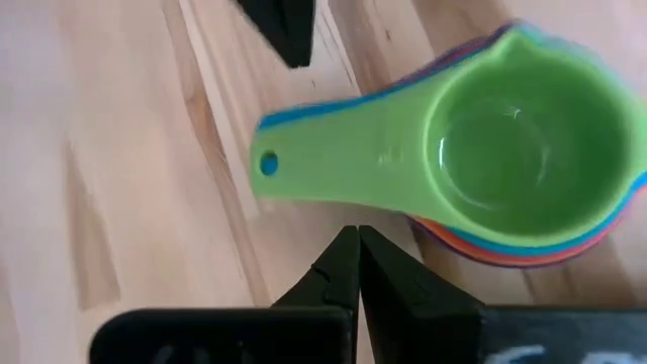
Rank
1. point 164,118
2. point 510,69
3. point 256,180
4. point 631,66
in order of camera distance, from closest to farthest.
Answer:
1. point 510,69
2. point 256,180
3. point 631,66
4. point 164,118

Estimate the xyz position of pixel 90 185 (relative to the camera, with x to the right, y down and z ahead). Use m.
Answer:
(-0.158, 0.002, 0.214)

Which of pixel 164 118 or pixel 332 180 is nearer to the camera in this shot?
pixel 332 180

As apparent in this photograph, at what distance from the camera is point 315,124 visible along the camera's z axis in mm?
125

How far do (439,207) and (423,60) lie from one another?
106mm

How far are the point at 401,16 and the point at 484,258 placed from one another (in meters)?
0.140

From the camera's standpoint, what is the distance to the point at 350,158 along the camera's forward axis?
4.64 inches

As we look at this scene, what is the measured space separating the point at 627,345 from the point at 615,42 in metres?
0.192

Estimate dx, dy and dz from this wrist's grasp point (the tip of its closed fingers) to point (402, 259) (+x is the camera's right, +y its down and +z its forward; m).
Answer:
(0.007, 0.000, -0.031)

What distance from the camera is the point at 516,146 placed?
0.405 ft

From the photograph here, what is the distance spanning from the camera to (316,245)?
0.184 m

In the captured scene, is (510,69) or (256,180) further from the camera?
(256,180)

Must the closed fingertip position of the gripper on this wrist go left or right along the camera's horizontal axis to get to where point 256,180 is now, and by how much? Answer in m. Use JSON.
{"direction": "left", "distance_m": 0.041}

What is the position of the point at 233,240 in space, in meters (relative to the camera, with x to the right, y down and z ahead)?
(-0.057, 0.034, 0.193)

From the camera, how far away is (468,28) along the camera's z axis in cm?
17.8

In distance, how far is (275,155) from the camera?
13.5cm

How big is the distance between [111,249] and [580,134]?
252 millimetres

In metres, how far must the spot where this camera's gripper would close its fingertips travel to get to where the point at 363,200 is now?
0.014

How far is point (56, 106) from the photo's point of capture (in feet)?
0.735

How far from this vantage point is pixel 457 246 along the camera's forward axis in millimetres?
115

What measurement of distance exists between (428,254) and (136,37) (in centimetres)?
22.9

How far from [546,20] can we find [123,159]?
0.260 meters

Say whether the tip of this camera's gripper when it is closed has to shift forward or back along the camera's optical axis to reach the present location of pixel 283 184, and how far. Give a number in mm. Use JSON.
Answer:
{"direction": "forward", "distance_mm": 20}

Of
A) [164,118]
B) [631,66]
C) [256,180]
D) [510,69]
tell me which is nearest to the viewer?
[510,69]

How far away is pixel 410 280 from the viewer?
6.8cm

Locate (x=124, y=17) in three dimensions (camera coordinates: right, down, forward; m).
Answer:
(-0.138, -0.112, 0.219)
